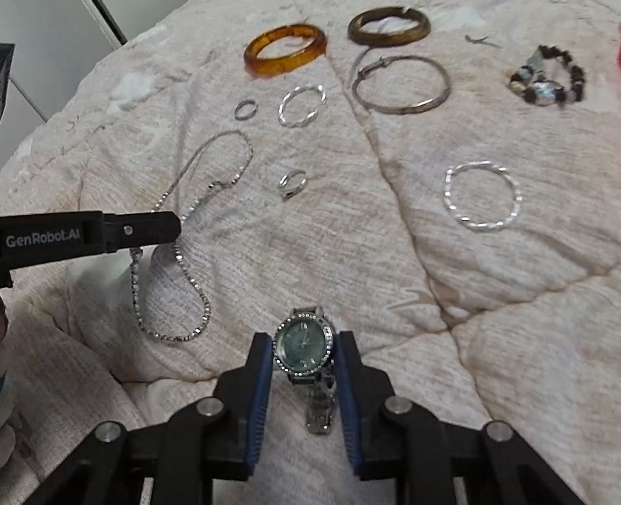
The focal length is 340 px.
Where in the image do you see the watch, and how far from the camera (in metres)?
(303, 351), 0.111 metres

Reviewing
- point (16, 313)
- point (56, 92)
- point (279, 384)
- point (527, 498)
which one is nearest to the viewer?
point (527, 498)

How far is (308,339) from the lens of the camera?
11.3cm

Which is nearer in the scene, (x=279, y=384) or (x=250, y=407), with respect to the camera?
(x=250, y=407)

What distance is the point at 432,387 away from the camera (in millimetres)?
114

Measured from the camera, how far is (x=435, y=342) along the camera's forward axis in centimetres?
12.6

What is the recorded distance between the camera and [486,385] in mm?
106

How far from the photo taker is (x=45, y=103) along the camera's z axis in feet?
3.352

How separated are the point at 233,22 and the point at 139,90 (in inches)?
5.82

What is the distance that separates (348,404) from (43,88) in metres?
1.581

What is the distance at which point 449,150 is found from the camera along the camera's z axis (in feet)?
0.537

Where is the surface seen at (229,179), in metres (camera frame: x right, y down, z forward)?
(-0.054, -0.048, 0.216)

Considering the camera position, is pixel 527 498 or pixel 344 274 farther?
pixel 344 274

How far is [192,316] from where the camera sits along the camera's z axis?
171 millimetres

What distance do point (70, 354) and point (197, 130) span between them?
19.5cm

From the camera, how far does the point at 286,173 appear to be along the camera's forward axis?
20.3cm

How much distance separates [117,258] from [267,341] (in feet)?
0.500

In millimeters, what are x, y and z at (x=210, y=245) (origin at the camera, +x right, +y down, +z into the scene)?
(-59, -4, 193)
